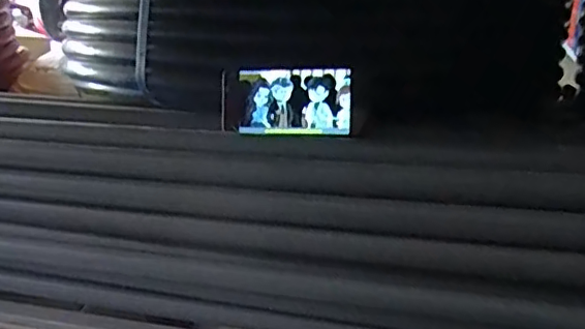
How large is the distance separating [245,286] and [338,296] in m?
0.102

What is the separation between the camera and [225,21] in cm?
73.5

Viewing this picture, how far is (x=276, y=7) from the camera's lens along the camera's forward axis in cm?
73.9

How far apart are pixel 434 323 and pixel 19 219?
507 mm

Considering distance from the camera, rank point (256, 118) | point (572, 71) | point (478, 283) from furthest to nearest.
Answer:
1. point (572, 71)
2. point (256, 118)
3. point (478, 283)

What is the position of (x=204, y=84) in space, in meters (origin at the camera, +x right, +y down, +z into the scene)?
(-0.113, -0.103, 0.750)

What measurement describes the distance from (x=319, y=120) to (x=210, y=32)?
20.1cm

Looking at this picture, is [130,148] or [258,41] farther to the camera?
[258,41]

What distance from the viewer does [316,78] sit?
0.643m

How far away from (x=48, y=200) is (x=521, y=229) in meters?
0.534

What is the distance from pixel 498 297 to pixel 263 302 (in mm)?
244

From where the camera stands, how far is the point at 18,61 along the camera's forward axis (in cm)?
127.0

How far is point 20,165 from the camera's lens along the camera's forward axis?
2.353 feet

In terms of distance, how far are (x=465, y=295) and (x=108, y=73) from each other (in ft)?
1.742

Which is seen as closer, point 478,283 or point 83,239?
point 478,283

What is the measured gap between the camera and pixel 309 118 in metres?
0.647

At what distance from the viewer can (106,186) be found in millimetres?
667

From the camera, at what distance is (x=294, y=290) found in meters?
0.630

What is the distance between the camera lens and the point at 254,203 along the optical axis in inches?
24.46

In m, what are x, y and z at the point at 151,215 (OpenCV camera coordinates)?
(-0.159, 0.058, 0.660)

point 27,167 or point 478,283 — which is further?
point 27,167

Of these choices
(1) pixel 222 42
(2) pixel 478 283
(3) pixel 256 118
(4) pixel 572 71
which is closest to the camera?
(2) pixel 478 283

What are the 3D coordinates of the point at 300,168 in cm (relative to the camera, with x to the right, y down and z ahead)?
(0.8, 0.4, 60.6)
